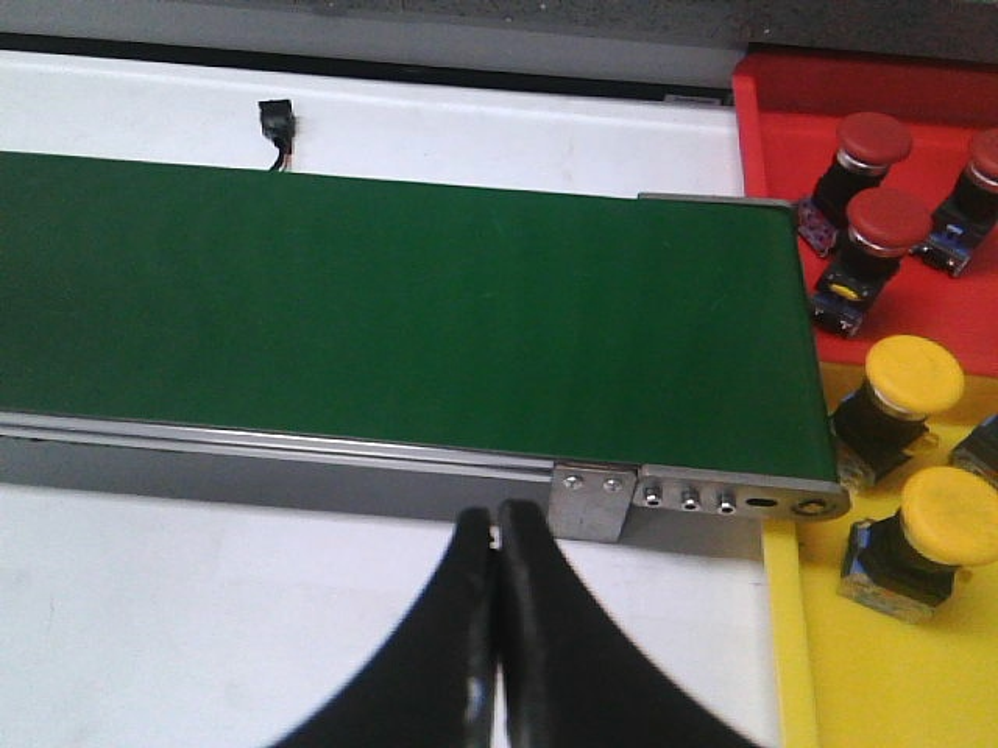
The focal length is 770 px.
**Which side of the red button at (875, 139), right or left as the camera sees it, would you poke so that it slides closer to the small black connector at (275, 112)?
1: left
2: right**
2

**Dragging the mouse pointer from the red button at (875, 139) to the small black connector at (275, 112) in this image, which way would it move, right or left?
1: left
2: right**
1

